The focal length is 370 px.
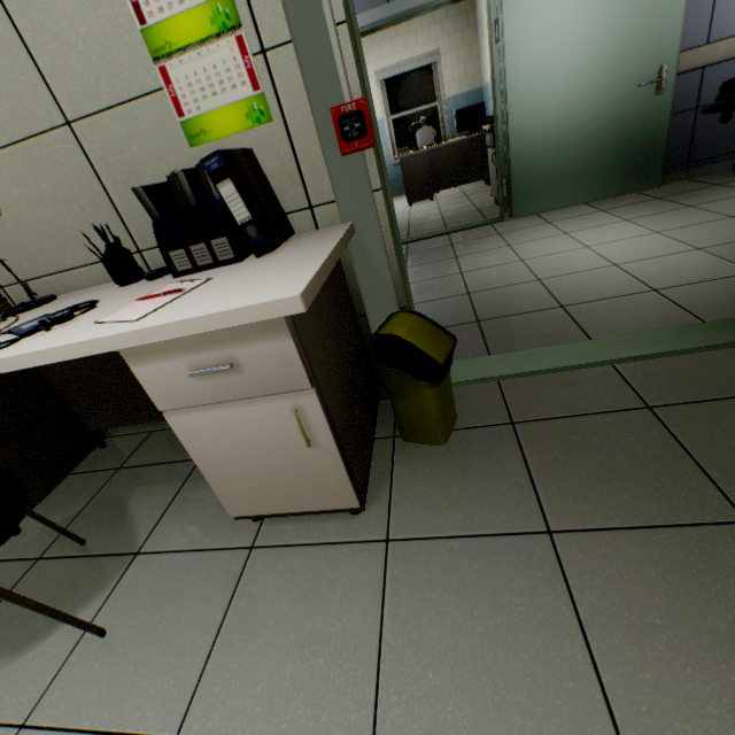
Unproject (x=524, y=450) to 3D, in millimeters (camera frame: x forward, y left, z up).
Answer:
(1391, -593, -315)

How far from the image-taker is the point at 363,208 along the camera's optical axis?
56.1 inches

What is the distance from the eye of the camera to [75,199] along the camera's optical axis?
1.54m

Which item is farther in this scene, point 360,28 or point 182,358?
point 360,28

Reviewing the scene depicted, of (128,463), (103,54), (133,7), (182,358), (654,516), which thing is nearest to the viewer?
(182,358)

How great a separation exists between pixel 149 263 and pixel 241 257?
0.64 meters

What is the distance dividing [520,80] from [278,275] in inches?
157

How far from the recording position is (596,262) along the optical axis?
2684 millimetres

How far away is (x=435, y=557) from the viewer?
3.70ft

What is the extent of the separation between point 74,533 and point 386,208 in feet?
6.07

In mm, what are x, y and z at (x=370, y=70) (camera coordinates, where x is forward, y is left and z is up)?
(7664, -60, 6191)

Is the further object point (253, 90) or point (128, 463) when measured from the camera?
point (128, 463)

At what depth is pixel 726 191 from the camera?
129 inches

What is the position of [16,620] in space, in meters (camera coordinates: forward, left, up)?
(1.31, 1.25, -0.90)

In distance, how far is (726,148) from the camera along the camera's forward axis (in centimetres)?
375

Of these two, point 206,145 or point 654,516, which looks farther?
point 206,145

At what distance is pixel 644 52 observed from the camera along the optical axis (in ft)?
10.8

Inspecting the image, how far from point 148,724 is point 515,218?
4.83 metres

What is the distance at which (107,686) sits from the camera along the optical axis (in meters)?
1.05

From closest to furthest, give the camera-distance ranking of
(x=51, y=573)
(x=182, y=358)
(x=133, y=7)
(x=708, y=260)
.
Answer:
(x=182, y=358) < (x=133, y=7) < (x=51, y=573) < (x=708, y=260)

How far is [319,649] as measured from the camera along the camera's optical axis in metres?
0.99

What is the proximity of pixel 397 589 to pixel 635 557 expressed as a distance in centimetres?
65

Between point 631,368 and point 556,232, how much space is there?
2352mm
